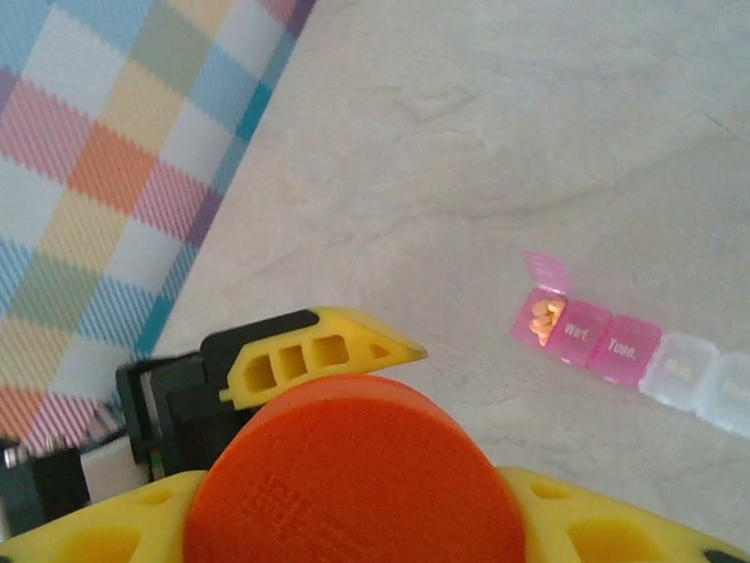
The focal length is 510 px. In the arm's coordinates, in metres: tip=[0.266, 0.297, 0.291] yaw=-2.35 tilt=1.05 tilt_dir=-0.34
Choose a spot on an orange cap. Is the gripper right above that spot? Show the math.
Orange cap: at (351, 514)
Going straight down, the gripper lands at: (341, 500)
Gap right in the image ≈ 0.017 m
Gap up in the image ≈ -0.004 m
Image right, in the arm's axes = (cos(yaw), sin(yaw)) = (cos(-2.35), sin(-2.35)) = (-0.703, -0.711)
Image up, in the arm's axes = (-sin(yaw), cos(yaw)) = (0.711, -0.703)
Move = gap right * image right + gap up * image up = 0.017 * (-0.703, -0.711) + (-0.004) * (0.711, -0.703) = (-0.015, -0.009) m
New position = tip + move = (0.266, 0.297) + (-0.015, -0.009) = (0.251, 0.288) m
Distance to move = sqrt((-0.015)^2 + (-0.009)^2) = 0.017 m
Lined up (within 0.02 m)? 0.017 < 0.02, so yes
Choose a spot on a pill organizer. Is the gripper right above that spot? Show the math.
Pill organizer: at (627, 350)
Going straight down, the gripper lands at: (341, 500)
Gap right in the image ≈ 0.030 m
Gap up in the image ≈ 0.098 m
Image right, in the arm's axes = (cos(yaw), sin(yaw)) = (cos(-2.35), sin(-2.35)) = (-0.703, -0.711)
Image up, in the arm's axes = (-sin(yaw), cos(yaw)) = (0.711, -0.703)
Move = gap right * image right + gap up * image up = 0.030 * (-0.703, -0.711) + 0.098 * (0.711, -0.703) = (0.049, -0.090) m
New position = tip + move = (0.266, 0.297) + (0.049, -0.090) = (0.315, 0.207) m
Distance to move = sqrt(0.049^2 + (-0.090)^2) = 0.102 m
Lined up (within 0.02 m)? 0.102 >= 0.02, so no
